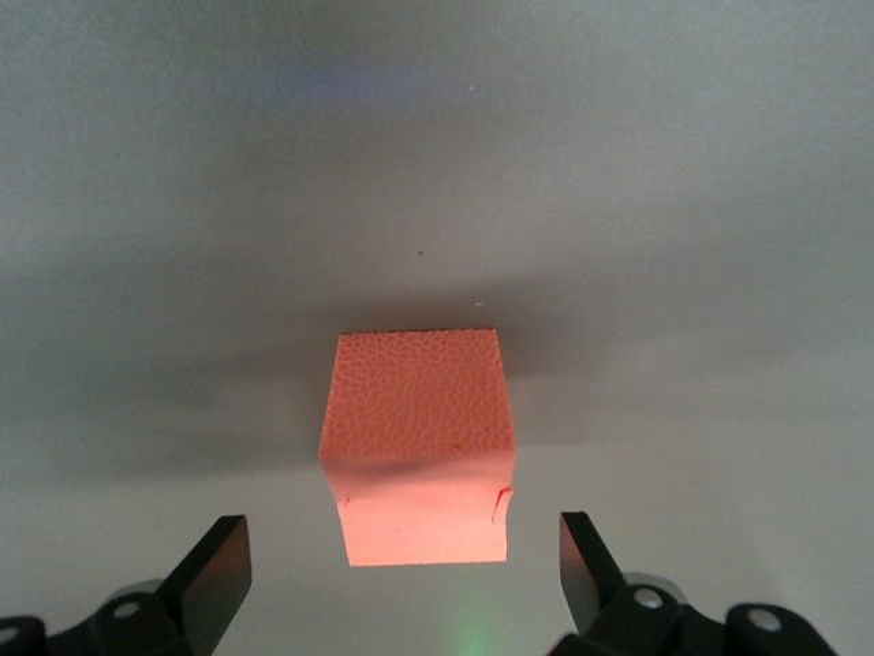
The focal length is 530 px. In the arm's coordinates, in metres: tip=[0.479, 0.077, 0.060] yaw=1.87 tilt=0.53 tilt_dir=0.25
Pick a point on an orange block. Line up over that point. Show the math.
Orange block: at (419, 443)
Spot straight below the gripper: (407, 491)
Gap right in the image ≈ 0.004 m
Gap up in the image ≈ 0.019 m
Image right, in the arm's axes = (cos(yaw), sin(yaw)) = (cos(1.87), sin(1.87)) = (-0.295, 0.956)
Image up, in the arm's axes = (-sin(yaw), cos(yaw)) = (-0.956, -0.295)
Move = gap right × image right + gap up × image up = 0.004 × (-0.295, 0.956) + 0.019 × (-0.956, -0.295) = (-0.019, -0.002) m
Target = tip + move = (0.479, 0.077) + (-0.019, -0.002) = (0.460, 0.075) m
Length of the move = √((-0.019)² + (-0.002)²) = 0.019 m
Lined up already (within 0.02 m)? 0.019 < 0.02, so yes
